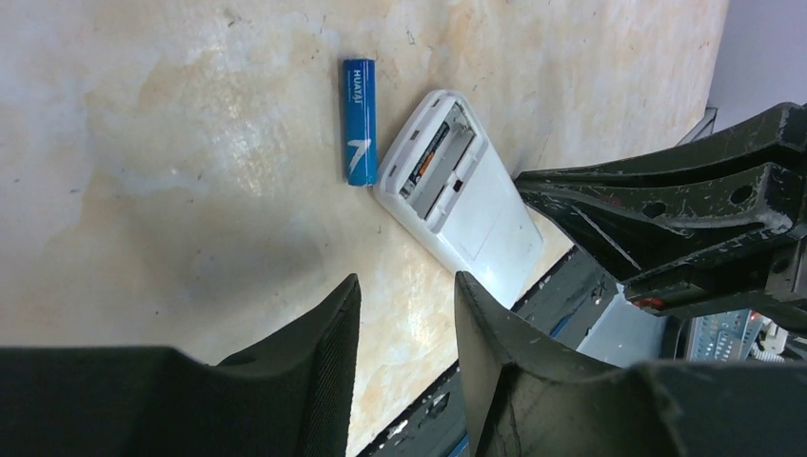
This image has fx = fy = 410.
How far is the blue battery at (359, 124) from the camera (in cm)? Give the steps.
Physical size: about 4.2 cm
Endpoints: (358, 59), (361, 185)
Size in the image = sqrt((361 - 358)^2 + (185 - 59)^2) = 126 px
Distance = focal length * physical size / size in the image = 410 * 4.2 / 126 = 13.7 cm
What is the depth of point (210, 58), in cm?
10.8
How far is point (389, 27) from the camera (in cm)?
14.7
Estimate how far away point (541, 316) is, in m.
0.320
